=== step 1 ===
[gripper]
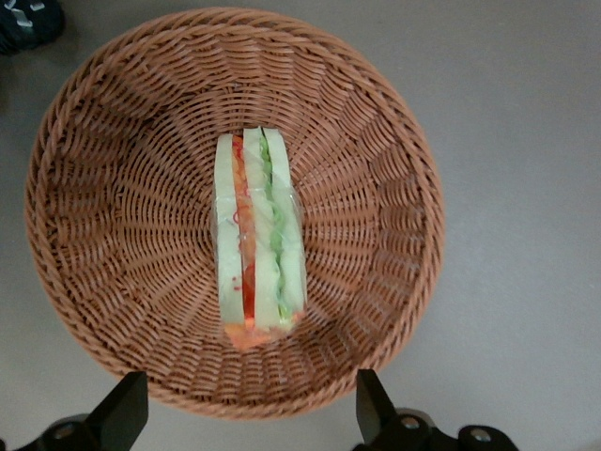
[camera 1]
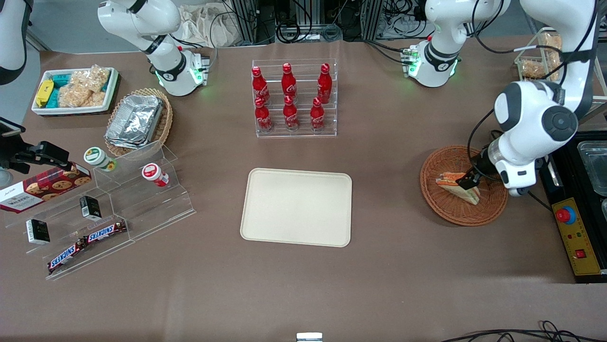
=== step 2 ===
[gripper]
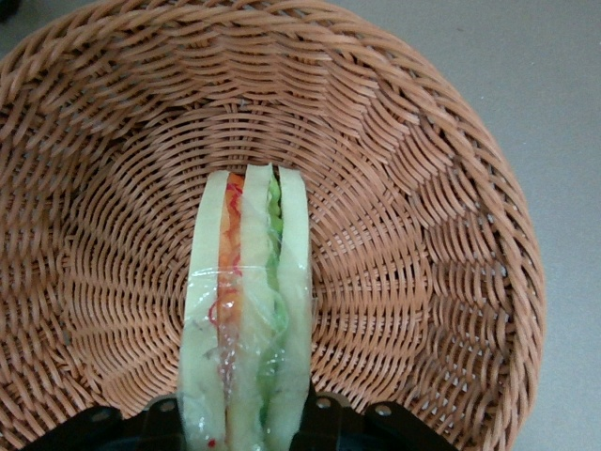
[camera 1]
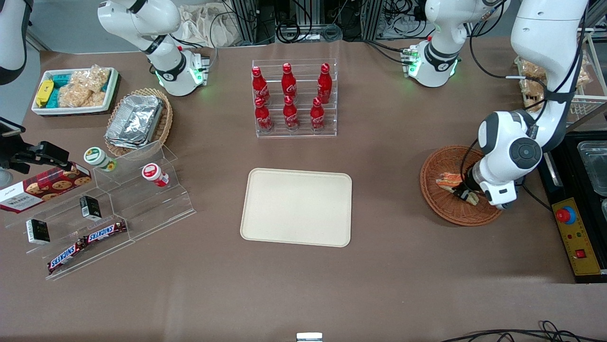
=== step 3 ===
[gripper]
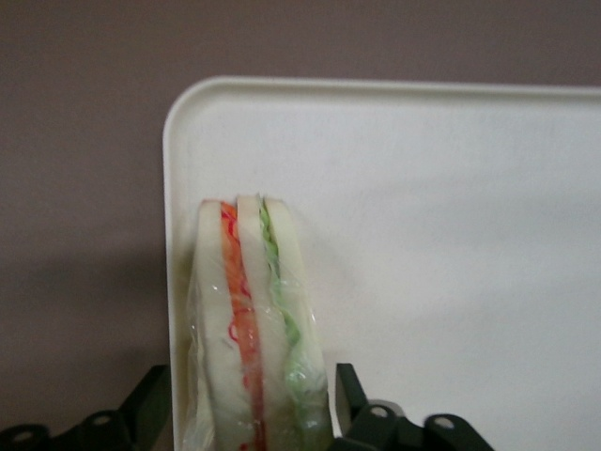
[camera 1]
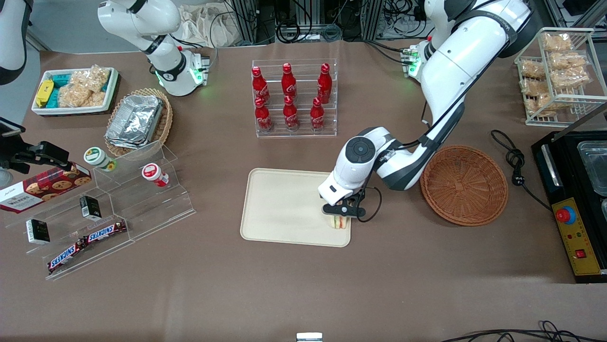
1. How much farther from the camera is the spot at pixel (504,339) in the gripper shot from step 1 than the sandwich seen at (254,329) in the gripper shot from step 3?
6.9 inches.
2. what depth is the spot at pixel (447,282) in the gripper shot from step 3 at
9.0 inches.
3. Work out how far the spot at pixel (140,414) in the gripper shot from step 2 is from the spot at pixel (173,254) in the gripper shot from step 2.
4.3 inches.
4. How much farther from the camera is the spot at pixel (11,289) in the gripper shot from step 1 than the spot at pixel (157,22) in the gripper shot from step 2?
7.2 inches.
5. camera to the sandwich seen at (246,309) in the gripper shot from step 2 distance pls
5.2 inches.
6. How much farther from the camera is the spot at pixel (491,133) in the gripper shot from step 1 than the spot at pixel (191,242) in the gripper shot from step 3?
3.2 inches.
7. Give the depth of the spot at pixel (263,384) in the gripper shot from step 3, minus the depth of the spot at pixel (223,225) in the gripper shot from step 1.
-3.0 inches.
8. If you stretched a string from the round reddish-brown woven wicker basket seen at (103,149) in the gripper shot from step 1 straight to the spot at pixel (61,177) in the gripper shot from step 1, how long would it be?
1.4 inches.
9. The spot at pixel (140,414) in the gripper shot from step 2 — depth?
4.3 inches.
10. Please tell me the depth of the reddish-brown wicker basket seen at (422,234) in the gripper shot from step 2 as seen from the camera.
7.6 inches.
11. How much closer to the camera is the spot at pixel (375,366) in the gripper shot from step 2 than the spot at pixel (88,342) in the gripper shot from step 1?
2.8 inches.
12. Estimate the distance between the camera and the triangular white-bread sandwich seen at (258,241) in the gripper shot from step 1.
8.1 inches.
